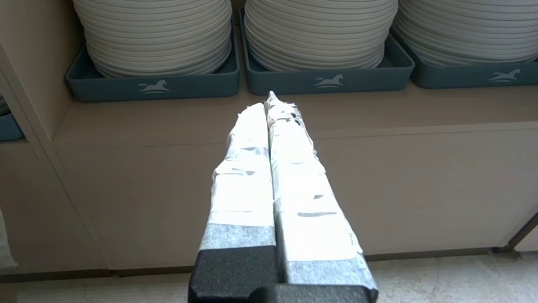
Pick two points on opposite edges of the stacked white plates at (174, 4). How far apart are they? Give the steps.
Real size ≈ 22.0 cm
Opposite edges: (74, 7), (230, 3)
Size in pixels = √((230 - 74)² + (7 - 3)²) = 156 px
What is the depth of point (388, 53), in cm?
56.3
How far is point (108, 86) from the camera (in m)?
0.497
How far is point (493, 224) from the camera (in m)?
0.656
